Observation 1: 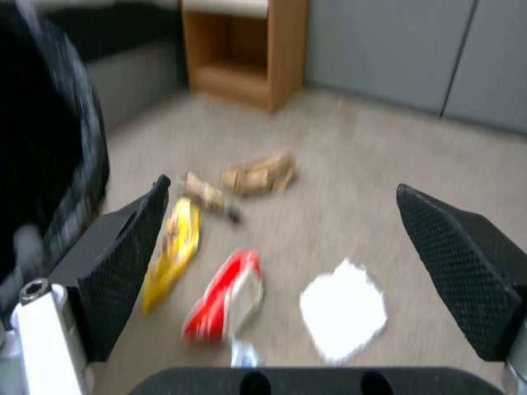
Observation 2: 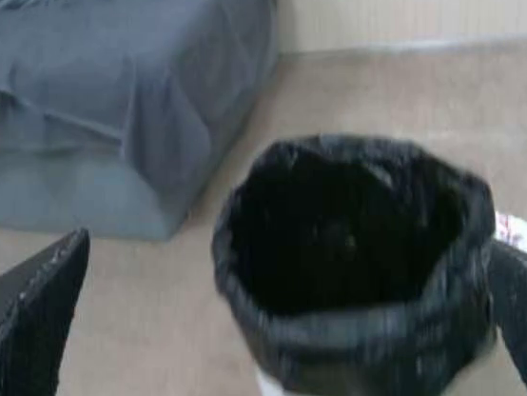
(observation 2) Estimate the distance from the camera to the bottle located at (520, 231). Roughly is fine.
0.71 metres.

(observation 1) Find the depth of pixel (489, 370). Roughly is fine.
0.38 metres.

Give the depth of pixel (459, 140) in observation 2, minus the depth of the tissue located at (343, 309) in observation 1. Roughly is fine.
0.56 metres.

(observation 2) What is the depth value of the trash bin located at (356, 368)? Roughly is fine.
0.34 metres.

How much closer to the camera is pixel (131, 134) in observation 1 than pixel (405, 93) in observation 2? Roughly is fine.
0.31 metres.

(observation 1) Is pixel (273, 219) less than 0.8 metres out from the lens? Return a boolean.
True

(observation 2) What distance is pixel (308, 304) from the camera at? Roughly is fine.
0.58 metres.

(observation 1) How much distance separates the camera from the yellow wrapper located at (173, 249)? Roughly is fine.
0.52 metres.

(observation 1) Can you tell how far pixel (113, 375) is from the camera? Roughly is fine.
0.38 metres.

